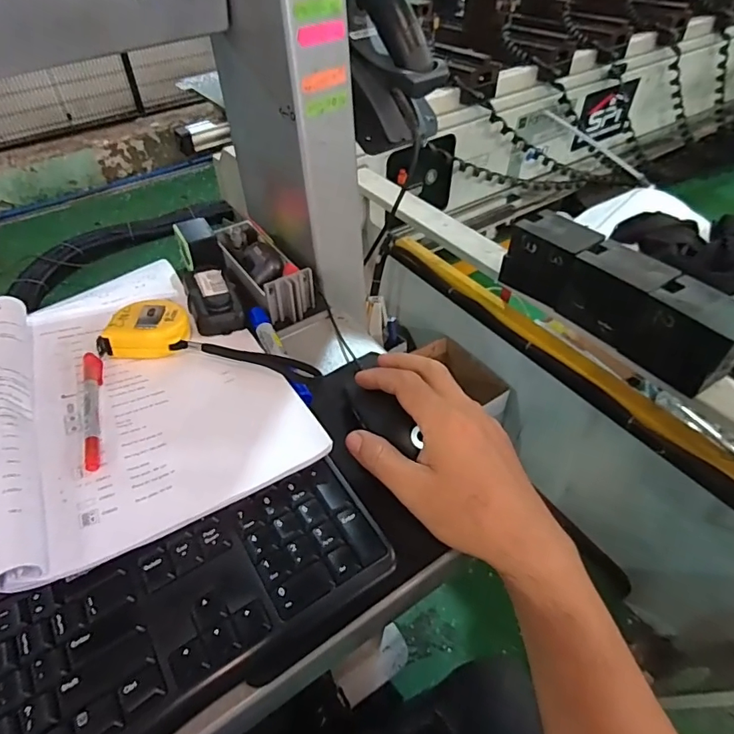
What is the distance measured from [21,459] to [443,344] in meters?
1.325

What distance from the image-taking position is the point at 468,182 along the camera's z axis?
7.292 ft

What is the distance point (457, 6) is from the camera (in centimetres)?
231.3

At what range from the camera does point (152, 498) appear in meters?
0.321

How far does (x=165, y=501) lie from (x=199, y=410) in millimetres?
87

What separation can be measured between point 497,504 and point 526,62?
2264 millimetres

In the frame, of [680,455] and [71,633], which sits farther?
[680,455]

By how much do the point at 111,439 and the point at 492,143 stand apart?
220.1 centimetres

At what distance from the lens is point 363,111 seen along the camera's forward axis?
0.507 metres

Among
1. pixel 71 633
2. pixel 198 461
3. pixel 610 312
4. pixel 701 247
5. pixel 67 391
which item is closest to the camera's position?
pixel 71 633

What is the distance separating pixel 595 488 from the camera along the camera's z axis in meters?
1.314

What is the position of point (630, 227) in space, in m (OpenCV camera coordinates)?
(0.551, -0.294, 1.082)

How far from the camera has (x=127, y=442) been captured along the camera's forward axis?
35.6 centimetres

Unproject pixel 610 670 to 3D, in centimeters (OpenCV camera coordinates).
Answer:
(13.8, 17.5, 29.5)

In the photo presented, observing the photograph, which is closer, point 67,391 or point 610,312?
point 67,391

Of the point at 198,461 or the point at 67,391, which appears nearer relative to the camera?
the point at 198,461

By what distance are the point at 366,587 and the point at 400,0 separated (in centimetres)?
51.0

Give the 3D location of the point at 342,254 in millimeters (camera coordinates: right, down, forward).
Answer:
(-30, -122, 534)

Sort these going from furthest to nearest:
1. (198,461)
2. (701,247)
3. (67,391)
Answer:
1. (701,247)
2. (67,391)
3. (198,461)

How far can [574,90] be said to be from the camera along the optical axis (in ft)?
7.576

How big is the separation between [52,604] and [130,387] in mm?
175

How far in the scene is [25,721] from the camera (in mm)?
247

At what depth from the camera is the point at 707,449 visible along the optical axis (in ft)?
3.161
